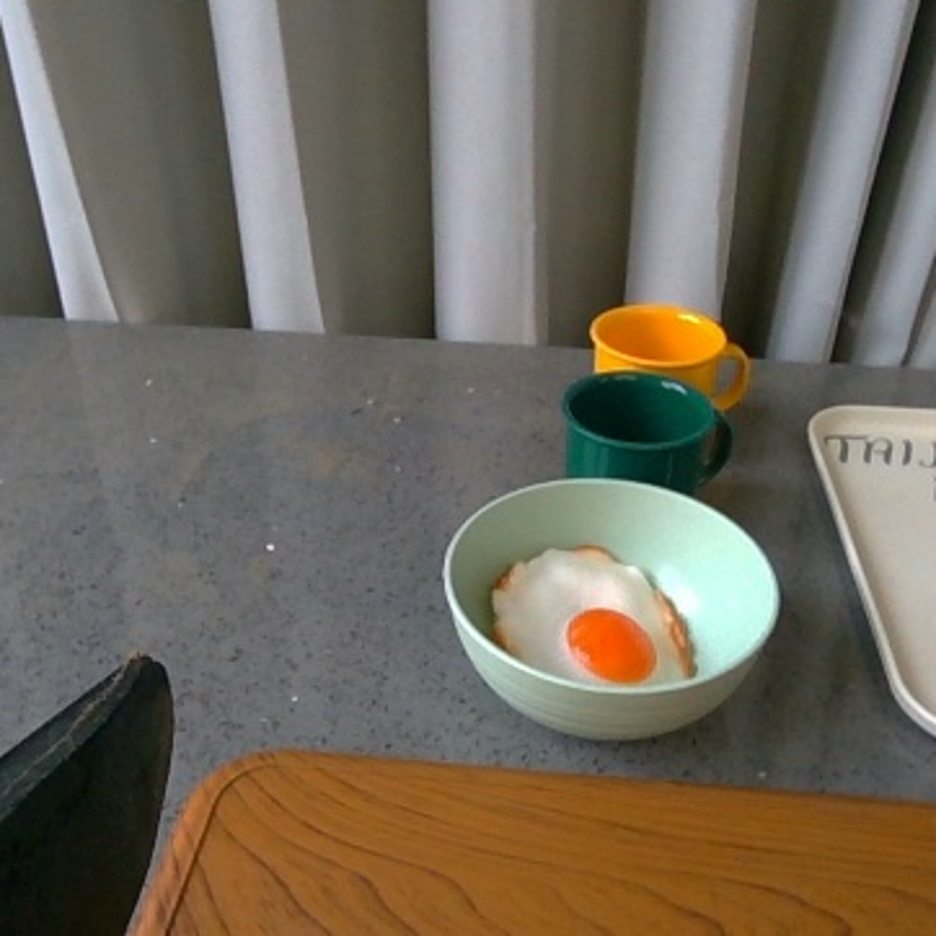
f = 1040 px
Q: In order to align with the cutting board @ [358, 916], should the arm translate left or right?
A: left
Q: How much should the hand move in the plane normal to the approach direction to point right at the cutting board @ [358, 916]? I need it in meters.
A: left: 0.047 meters, then down: 0.208 meters
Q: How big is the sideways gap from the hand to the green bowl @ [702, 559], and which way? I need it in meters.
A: right: 0.085 meters
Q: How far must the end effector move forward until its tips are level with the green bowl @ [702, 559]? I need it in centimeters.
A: 28.5 centimeters
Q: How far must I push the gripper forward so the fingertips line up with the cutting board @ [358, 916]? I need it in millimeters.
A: 131 millimeters
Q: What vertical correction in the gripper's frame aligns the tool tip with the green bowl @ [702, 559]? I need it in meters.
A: down: 0.180 meters
